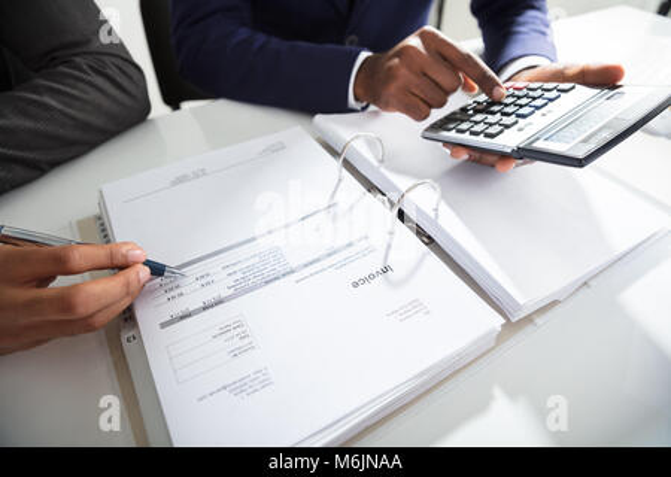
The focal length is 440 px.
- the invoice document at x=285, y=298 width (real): 20.1 cm
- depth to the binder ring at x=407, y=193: 33.5 cm
